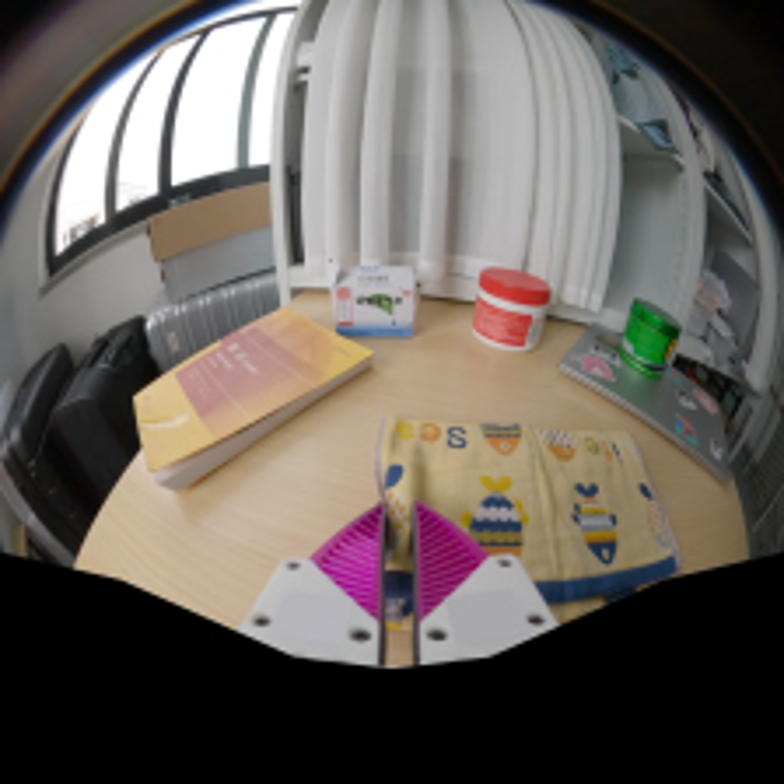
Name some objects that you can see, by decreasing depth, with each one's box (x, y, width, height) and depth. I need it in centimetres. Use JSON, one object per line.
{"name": "silver suitcase", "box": [147, 270, 133, 101], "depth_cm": 58.5}
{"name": "cardboard box", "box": [147, 182, 126, 80], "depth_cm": 55.6}
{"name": "white small box", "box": [332, 266, 84, 70], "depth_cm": 35.8}
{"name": "white red-lidded jar", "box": [472, 266, 78, 84], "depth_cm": 33.1}
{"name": "yellow book", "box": [133, 308, 238, 182], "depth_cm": 23.5}
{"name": "yellow patterned cloth", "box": [378, 420, 301, 189], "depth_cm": 18.6}

